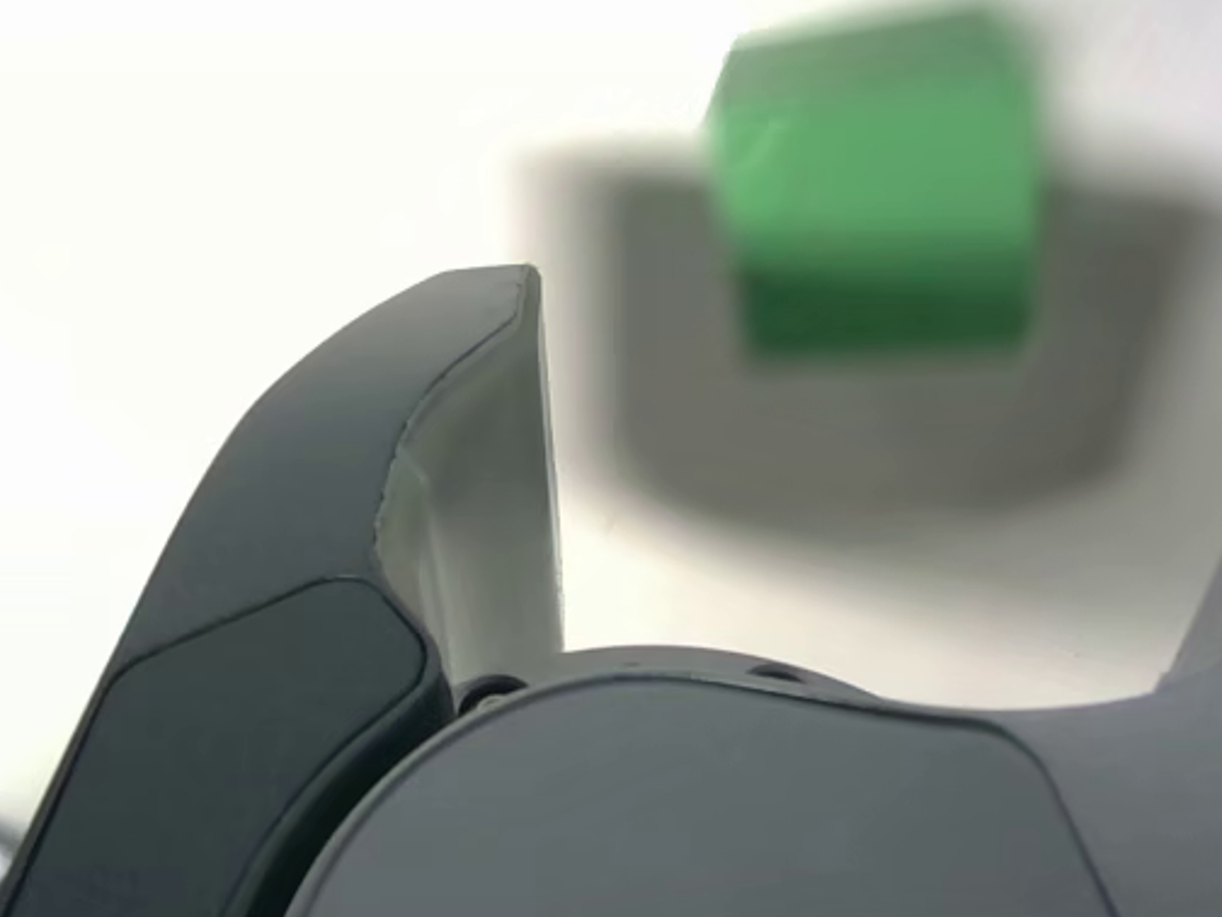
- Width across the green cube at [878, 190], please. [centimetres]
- 3.8 centimetres.
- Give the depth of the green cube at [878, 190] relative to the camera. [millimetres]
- 118 millimetres.
